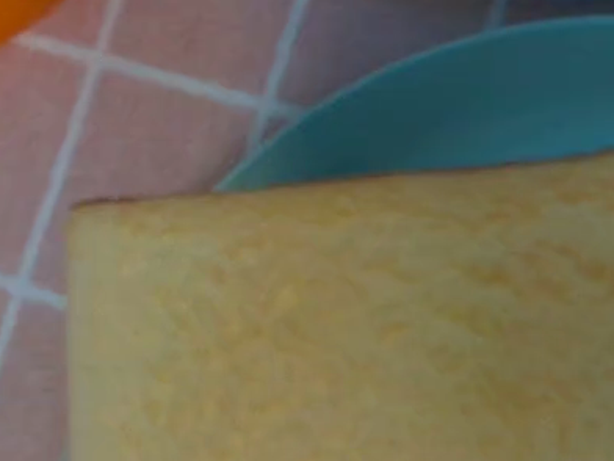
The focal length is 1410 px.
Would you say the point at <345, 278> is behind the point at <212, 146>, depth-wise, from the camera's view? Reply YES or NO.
NO

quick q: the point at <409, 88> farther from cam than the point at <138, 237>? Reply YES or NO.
YES

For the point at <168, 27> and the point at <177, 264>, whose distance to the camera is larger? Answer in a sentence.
From the camera's viewpoint, the farther of the point at <168, 27> and the point at <177, 264> is the point at <168, 27>.

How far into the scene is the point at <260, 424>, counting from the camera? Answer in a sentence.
From where the picture was taken, the point at <260, 424> is about 0.136 m away.

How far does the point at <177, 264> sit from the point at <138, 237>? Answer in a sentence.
Going straight from the point at <138, 237> to the point at <177, 264> covers 0.005 m.

